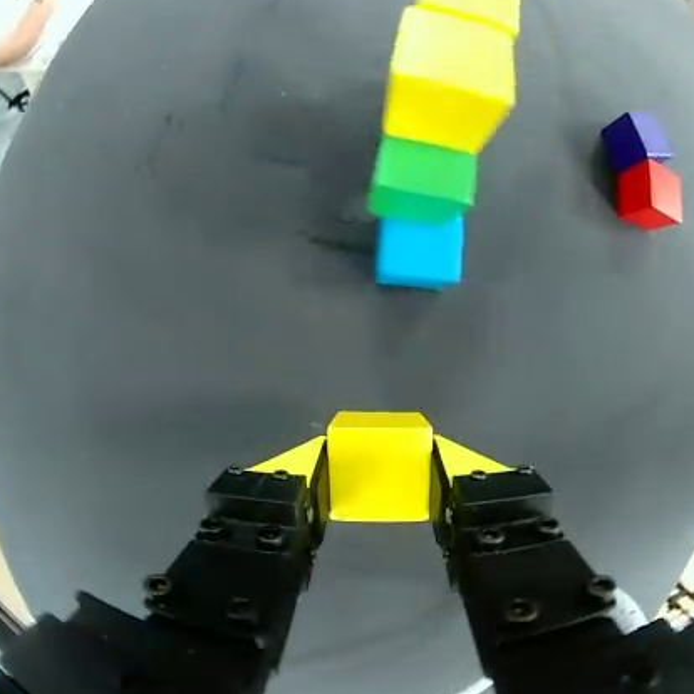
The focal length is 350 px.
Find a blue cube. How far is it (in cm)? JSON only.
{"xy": [419, 257], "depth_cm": 13.0}
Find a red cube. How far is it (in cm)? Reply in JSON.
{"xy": [651, 190], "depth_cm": 14.1}
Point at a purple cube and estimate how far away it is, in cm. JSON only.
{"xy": [636, 139], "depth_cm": 14.5}
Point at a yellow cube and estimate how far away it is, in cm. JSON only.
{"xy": [450, 98], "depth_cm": 7.8}
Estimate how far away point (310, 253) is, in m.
0.157
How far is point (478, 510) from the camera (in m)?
0.069
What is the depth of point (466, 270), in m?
0.162
